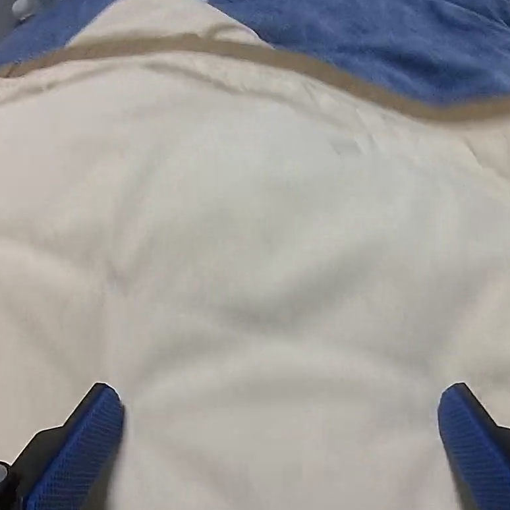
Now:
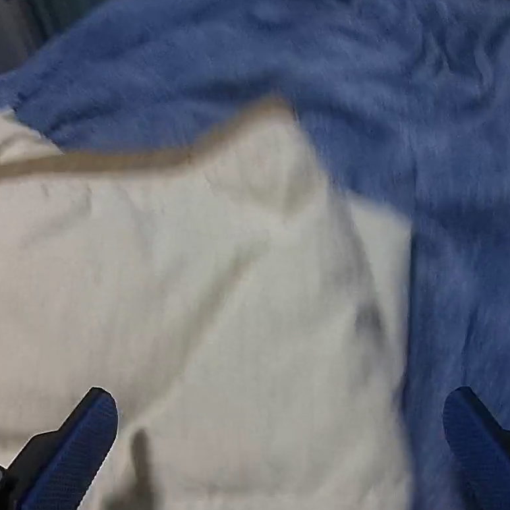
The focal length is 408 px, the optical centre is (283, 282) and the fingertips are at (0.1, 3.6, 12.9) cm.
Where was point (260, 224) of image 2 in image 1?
out of view
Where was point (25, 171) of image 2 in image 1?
[271, 62]
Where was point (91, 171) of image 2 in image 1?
[350, 92]
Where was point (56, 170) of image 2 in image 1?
[310, 75]
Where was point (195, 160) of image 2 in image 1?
[454, 125]
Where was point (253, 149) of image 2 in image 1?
out of view
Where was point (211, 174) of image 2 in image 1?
[478, 145]
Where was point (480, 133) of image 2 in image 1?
out of view
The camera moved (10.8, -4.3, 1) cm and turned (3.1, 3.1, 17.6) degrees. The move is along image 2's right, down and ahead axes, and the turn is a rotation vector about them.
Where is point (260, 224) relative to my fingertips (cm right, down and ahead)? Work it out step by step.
Match in image 1: out of view, so can't triangulate
Depth ≈ 17.6 cm
Right of the camera = (x - centre x) * depth / focal length = (260 - 283) * 17.6 / 408 = -1.0 cm
Down from the camera = (y - centre y) * depth / focal length = (224 - 282) * 17.6 / 408 = -2.5 cm
From the fingertips = (right, down, depth) - fingertips = (-1.0, -2.5, 17.6) - (0.1, 3.6, 12.9) = (-1.1, -6.1, 4.7) cm
Would closing now pinch that exact spot? no
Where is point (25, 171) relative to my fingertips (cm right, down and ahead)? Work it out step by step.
Match in image 1: (271, 62)
Lens distortion: too large to triangulate
Depth ≈ 22.5 cm
Right of the camera ≈ -17.2 cm
Down from the camera ≈ -7.4 cm
From the fingertips = (right, down, depth) - fingertips = (-17.2, -7.4, 22.5) - (0.1, 3.6, 12.9) = (-17.3, -11.0, 9.6) cm
Would closing now pinch that exact spot? no
